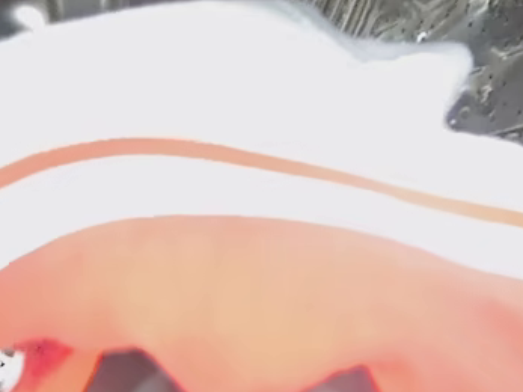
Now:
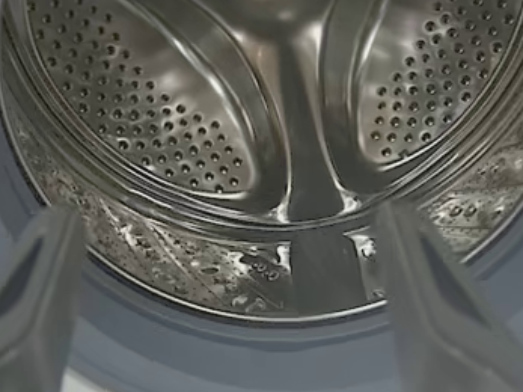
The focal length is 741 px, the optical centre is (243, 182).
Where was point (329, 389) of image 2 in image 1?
out of view
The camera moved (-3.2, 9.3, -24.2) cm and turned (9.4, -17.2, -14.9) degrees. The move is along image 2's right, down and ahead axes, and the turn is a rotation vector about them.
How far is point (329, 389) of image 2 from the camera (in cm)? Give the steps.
Match in image 1: out of view, so can't triangulate
Depth by eye ≈ 38.7 cm
